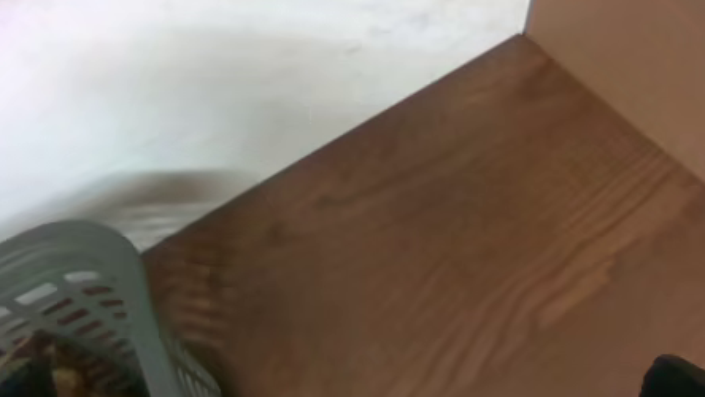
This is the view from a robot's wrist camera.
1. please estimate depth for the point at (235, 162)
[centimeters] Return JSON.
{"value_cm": 64.7}
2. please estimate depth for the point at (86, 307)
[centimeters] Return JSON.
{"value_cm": 40.4}
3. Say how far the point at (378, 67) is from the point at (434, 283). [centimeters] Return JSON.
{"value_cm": 27.8}
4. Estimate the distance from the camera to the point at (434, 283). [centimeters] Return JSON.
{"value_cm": 59.1}
